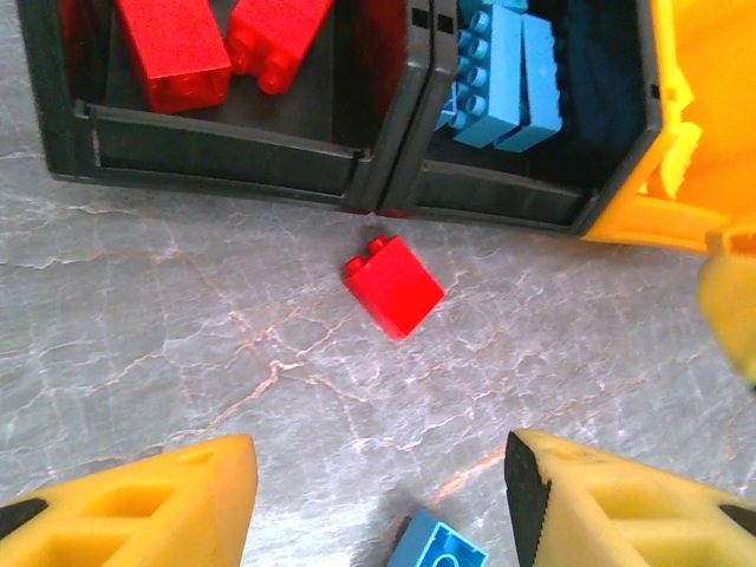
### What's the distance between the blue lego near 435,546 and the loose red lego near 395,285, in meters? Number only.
0.119

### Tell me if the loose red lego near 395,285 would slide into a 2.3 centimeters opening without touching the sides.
No

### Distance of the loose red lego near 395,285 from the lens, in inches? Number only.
8.5

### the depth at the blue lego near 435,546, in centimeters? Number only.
20.8

